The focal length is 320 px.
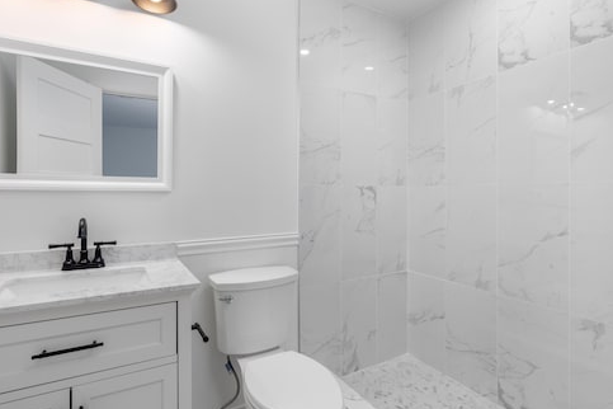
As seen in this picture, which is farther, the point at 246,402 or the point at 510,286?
the point at 510,286

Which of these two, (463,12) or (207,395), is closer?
(207,395)

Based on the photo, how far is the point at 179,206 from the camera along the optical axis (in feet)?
5.05

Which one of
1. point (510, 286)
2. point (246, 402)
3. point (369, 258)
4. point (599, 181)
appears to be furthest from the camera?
point (369, 258)

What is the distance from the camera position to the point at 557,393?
1.67 metres

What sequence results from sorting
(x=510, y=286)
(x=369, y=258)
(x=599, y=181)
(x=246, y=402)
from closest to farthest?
(x=246, y=402) < (x=599, y=181) < (x=510, y=286) < (x=369, y=258)

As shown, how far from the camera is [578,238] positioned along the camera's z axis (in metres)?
1.59

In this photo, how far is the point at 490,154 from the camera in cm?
188

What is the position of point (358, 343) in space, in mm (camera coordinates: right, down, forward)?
(319, 888, 2139)

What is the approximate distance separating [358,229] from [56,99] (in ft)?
5.71

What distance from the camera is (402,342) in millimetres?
2359

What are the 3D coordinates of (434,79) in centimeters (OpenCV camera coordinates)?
(81, -81, 215)

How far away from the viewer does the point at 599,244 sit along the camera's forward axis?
1.52m

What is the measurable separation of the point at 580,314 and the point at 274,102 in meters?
1.76

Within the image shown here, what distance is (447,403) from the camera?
1.91m

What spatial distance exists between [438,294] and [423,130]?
1071 millimetres

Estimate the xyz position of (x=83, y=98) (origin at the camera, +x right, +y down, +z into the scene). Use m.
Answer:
(-0.99, -0.47, 1.31)

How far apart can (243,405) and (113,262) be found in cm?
105

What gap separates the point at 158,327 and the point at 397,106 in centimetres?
198

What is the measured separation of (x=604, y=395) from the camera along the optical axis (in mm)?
1525

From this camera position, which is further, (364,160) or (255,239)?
(364,160)

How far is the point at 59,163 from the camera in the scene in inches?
49.9

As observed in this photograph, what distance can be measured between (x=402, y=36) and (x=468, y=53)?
20.4 inches
